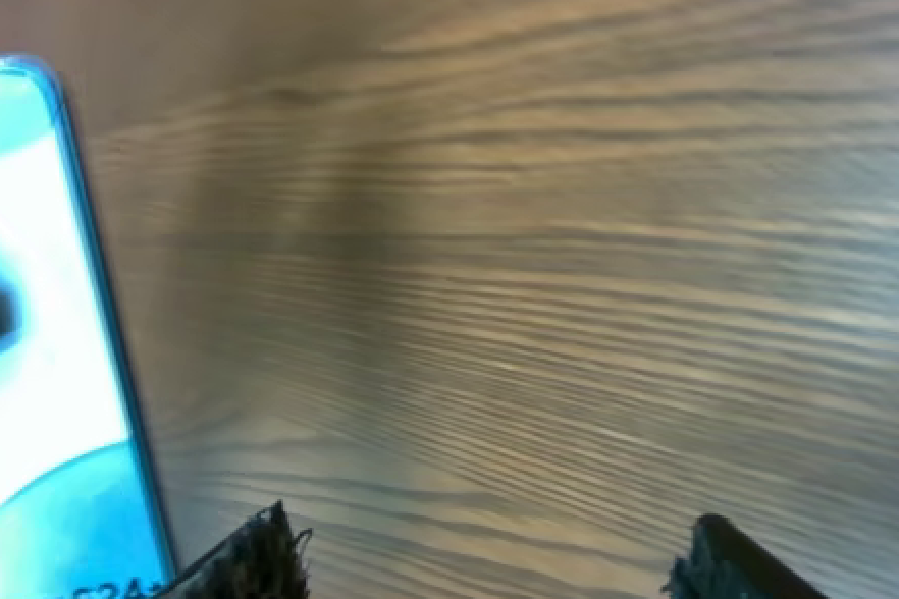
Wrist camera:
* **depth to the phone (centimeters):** 17.8
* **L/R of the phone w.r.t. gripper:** left
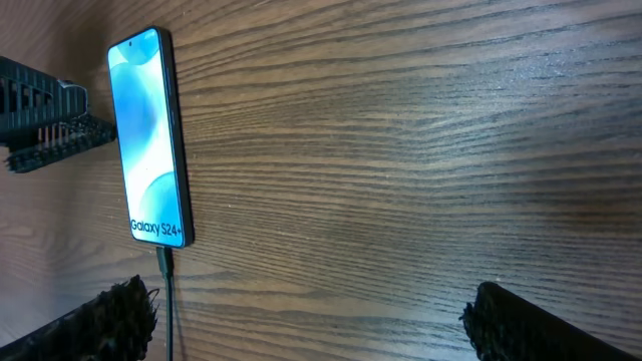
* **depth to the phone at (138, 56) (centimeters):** 23.3
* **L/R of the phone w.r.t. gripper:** left
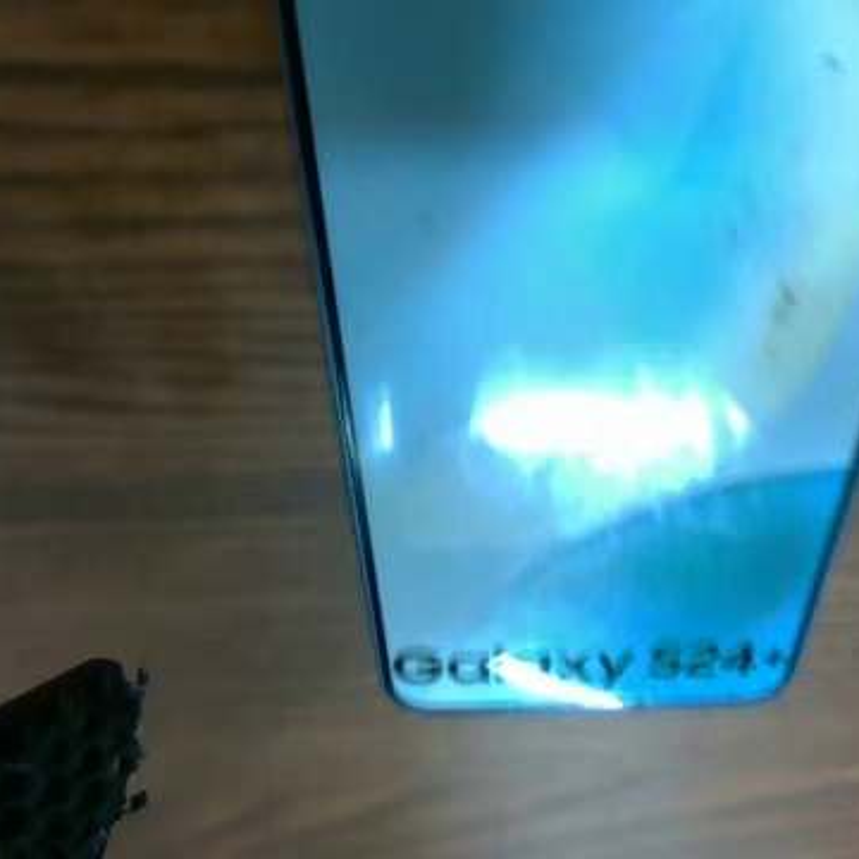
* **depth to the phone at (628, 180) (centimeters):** 8.9
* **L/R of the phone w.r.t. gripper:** right
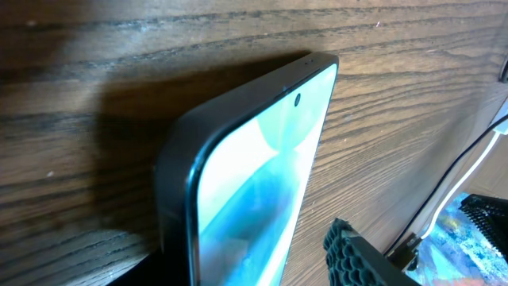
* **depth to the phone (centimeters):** 6.1
